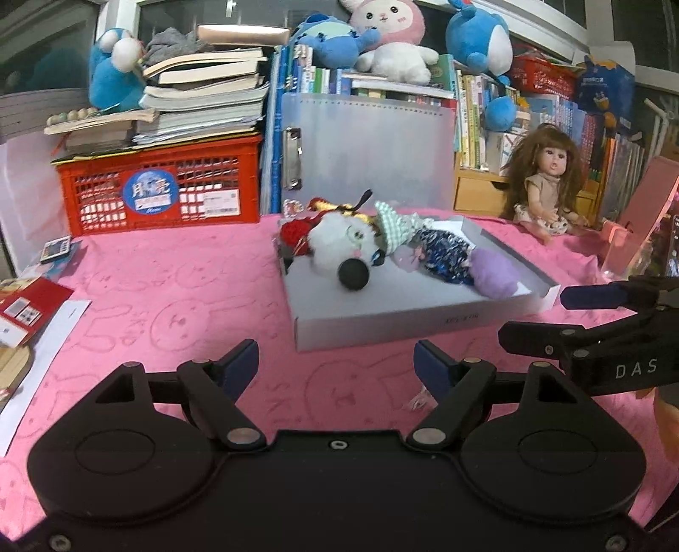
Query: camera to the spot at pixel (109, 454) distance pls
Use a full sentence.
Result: The distance from the camera to the spot at pixel (109, 454) is 0.043 m.
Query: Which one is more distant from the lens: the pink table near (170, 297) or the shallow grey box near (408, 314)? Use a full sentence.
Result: Looking at the pink table near (170, 297) and the shallow grey box near (408, 314), the one further back is the pink table.
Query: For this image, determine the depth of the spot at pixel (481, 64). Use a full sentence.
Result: The estimated depth of the spot at pixel (481, 64) from the camera is 0.510 m.
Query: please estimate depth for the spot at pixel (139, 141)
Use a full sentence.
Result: The spot at pixel (139, 141) is at a depth of 0.392 m.
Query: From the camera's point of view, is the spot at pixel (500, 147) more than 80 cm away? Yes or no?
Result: No
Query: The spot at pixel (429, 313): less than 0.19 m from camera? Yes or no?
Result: No
